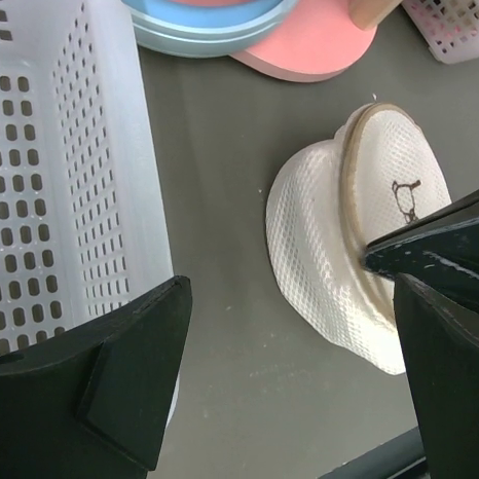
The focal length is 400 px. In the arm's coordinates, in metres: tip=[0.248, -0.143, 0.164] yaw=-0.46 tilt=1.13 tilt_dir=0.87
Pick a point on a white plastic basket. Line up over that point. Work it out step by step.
White plastic basket: pixel (466, 22)
Where the gripper would land: (199, 298)
Error right in the image ≈ 0.216 m
Error up in the image ≈ 0.247 m
Image right, in the arm's axes = (cos(yaw), sin(yaw)) = (cos(-0.46), sin(-0.46)) = (0.896, -0.444)
Image up, in the arm's axes = (-sin(yaw), cos(yaw)) = (0.444, 0.896)
Move = error right × image right + error up × image up = 0.216 × (0.896, -0.444) + 0.247 × (0.444, 0.896) = (0.303, 0.125) m
New position = tip + move = (0.248, -0.143) + (0.303, 0.125) = (0.551, -0.018) m
Distance to move = √(0.303² + 0.125²) = 0.328 m
Already lined up (within 0.02 m)? 0.328 ≥ 0.02, so no
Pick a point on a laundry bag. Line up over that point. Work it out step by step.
Laundry bag: pixel (355, 186)
Where the gripper would land: (199, 298)
Error right in the image ≈ 0.070 m
Error up in the image ≈ 0.064 m
Image right, in the arm's axes = (cos(yaw), sin(yaw)) = (cos(-0.46), sin(-0.46)) = (0.896, -0.444)
Image up, in the arm's axes = (-sin(yaw), cos(yaw)) = (0.444, 0.896)
Move = error right × image right + error up × image up = 0.070 × (0.896, -0.444) + 0.064 × (0.444, 0.896) = (0.091, 0.026) m
New position = tip + move = (0.248, -0.143) + (0.091, 0.026) = (0.339, -0.117) m
Distance to move = √(0.091² + 0.026²) = 0.095 m
Already lined up (within 0.02 m)? 0.095 ≥ 0.02, so no
